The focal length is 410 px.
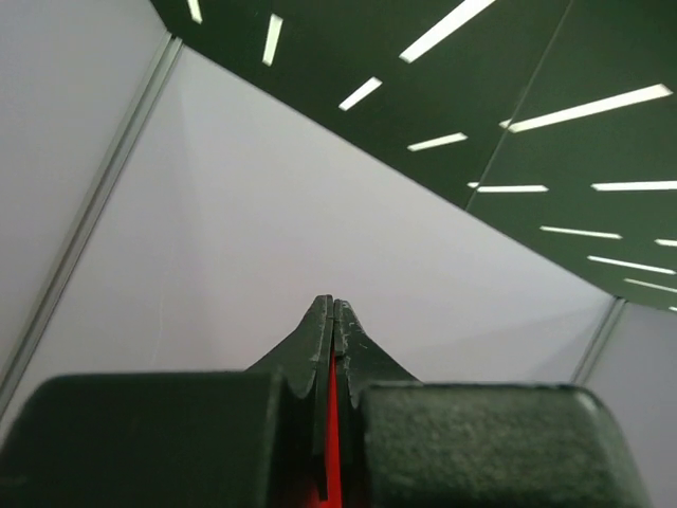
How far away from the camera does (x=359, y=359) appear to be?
0.09m

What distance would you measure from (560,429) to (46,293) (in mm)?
905

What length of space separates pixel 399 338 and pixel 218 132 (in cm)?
58.2

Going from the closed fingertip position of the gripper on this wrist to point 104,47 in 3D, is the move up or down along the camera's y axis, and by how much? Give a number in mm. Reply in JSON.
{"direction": "up", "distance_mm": 337}

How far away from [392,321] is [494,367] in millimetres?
300

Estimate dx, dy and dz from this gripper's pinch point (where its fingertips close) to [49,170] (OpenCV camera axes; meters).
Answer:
(-0.441, -0.152, 0.472)

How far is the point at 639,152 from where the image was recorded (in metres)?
1.15

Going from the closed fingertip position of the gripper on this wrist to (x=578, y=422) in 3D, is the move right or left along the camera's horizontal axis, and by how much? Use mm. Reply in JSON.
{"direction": "right", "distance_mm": 21}

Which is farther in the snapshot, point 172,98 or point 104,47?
point 172,98

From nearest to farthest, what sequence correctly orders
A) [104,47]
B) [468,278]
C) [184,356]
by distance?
[104,47] < [184,356] < [468,278]

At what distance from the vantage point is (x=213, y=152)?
0.80 m

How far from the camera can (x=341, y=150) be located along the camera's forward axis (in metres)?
0.85

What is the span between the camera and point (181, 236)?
2.651 feet

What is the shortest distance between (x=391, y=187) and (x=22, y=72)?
2.090ft

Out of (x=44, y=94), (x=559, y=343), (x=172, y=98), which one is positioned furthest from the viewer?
(x=559, y=343)

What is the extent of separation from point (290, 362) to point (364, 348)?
0.02m

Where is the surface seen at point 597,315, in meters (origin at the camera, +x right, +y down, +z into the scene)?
(0.664, 0.150, 1.055)

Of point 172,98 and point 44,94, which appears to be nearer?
point 44,94

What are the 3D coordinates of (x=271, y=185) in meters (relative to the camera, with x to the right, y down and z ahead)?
(-0.139, -0.145, 0.832)

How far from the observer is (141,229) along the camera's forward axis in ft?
2.59

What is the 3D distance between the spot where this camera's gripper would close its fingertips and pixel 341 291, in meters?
0.75

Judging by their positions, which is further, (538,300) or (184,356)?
(538,300)

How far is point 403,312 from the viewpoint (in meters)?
0.93

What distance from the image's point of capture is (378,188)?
0.88 metres

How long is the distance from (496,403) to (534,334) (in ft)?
3.64

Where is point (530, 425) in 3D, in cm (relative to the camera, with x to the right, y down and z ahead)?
(1.5, 1.3, 3.2)

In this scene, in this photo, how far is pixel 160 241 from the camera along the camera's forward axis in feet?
2.63
